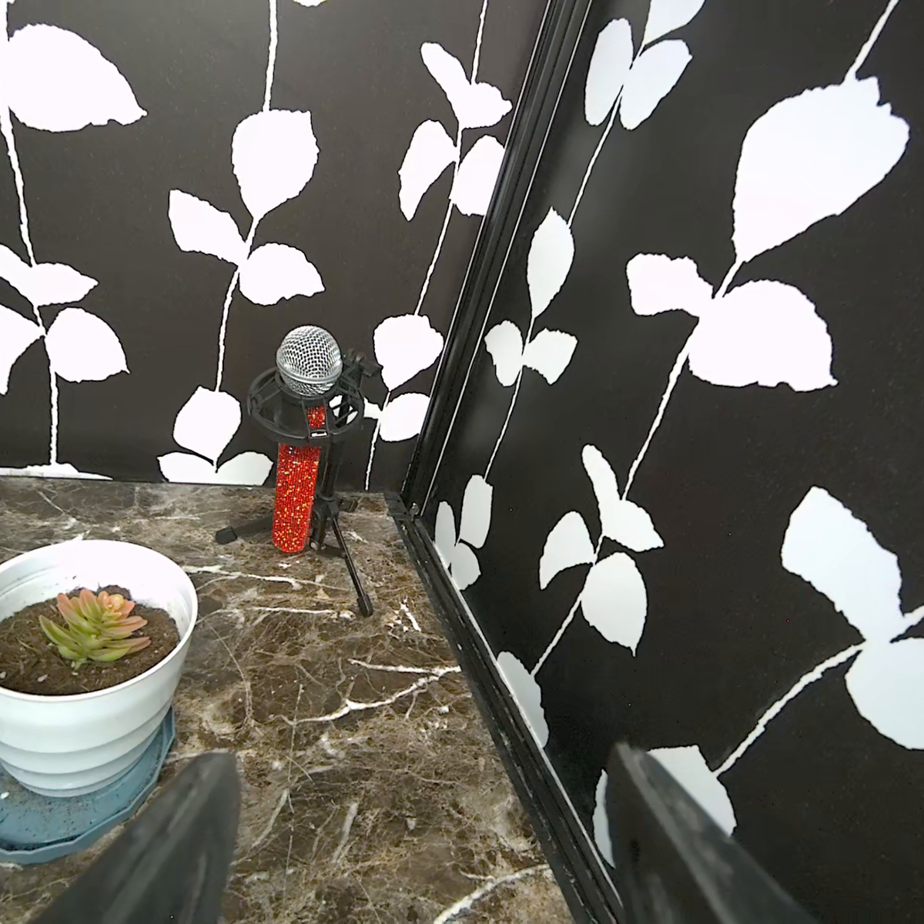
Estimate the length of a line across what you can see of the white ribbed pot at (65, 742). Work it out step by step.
Actual size ≈ 14.8 cm
Opposite edges: (46, 547), (125, 769)
Size in the image = √((125 - 46)² + (769 - 547)²) = 236 px
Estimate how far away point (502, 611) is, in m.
0.621
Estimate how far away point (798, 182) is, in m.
0.342
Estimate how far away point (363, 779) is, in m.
0.414
